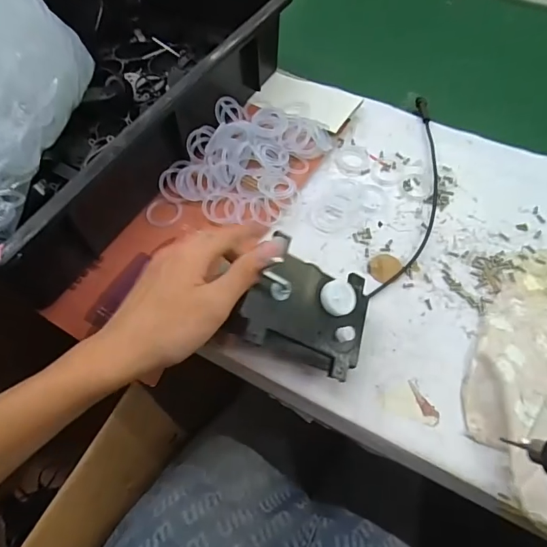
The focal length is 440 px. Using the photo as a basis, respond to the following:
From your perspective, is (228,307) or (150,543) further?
(150,543)

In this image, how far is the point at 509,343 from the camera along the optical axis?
0.342m

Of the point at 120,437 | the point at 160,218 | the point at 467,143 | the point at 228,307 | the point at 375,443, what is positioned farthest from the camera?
the point at 120,437

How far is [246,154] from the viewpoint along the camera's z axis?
1.447 feet

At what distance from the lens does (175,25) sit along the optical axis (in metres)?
0.555

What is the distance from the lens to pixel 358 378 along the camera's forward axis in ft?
1.130

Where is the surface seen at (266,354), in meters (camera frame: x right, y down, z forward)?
(-0.006, 0.065, 0.350)

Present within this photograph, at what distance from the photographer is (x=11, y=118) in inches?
13.39

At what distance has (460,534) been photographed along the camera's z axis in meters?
0.524

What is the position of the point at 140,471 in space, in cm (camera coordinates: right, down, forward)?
(-16.6, 24.7, 54.4)

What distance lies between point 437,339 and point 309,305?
121mm

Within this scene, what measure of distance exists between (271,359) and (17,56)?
309 mm

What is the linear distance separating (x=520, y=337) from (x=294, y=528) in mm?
300

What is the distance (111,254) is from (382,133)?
1.021 ft

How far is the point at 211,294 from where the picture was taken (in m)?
0.280

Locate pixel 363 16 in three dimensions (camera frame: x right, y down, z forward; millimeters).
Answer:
(136, -388, 659)

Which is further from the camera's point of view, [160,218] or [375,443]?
[160,218]

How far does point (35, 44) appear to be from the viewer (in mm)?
354

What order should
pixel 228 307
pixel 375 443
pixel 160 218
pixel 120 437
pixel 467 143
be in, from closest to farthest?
pixel 228 307 < pixel 375 443 < pixel 160 218 < pixel 467 143 < pixel 120 437

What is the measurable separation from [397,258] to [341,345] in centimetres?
12.1

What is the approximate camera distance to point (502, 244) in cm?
40.5

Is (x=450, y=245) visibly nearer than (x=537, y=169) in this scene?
Yes

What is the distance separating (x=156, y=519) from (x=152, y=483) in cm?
11.5
